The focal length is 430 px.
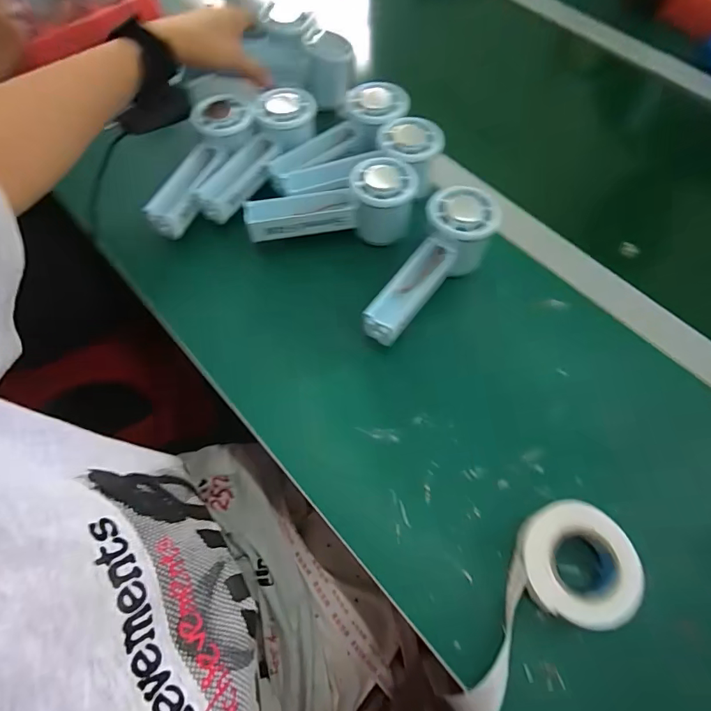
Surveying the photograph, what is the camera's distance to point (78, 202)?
43.7cm

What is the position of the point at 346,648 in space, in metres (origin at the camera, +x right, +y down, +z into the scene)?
(-0.009, 0.285, 0.419)

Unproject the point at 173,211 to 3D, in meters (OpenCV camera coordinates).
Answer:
(-0.164, -0.130, 0.388)

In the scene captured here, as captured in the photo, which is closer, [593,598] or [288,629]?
[593,598]

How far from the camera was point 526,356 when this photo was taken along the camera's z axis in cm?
37.1

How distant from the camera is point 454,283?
397 millimetres

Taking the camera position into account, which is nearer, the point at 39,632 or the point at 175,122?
the point at 39,632

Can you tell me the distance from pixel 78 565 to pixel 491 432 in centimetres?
27.6

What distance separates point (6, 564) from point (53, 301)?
0.504 metres

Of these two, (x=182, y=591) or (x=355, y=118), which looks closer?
(x=182, y=591)

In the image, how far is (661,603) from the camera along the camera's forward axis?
286 mm

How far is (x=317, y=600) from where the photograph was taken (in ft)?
1.403

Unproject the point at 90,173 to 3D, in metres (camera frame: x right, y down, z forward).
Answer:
(-0.265, -0.181, 0.430)

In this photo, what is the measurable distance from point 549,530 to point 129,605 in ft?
0.823

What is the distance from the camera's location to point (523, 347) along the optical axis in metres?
0.374

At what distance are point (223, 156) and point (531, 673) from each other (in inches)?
19.20

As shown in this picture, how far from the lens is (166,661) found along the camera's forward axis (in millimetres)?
207

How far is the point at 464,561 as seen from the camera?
29.7 cm

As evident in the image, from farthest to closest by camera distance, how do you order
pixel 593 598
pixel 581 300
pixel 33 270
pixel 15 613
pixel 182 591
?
1. pixel 33 270
2. pixel 581 300
3. pixel 593 598
4. pixel 182 591
5. pixel 15 613

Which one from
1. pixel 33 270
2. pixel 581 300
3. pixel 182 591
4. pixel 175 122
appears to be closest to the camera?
pixel 182 591

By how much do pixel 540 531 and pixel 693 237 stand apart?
0.621 metres

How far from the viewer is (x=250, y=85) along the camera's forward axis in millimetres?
453

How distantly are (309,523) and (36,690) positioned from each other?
13.54 inches
